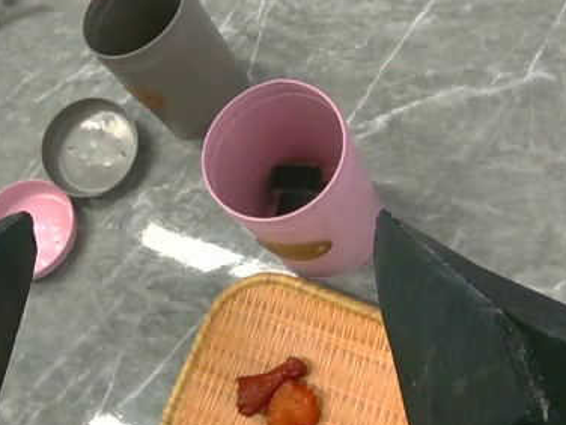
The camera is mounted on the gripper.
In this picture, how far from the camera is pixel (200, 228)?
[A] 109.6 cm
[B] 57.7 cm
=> B
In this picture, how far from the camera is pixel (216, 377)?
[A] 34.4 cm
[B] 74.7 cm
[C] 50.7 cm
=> C
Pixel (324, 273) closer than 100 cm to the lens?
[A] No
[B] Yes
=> B
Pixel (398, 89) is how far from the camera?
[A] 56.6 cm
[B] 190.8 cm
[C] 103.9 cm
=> A
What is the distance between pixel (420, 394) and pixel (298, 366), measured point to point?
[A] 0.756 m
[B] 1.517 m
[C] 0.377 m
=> C
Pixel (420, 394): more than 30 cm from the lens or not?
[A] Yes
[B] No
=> B
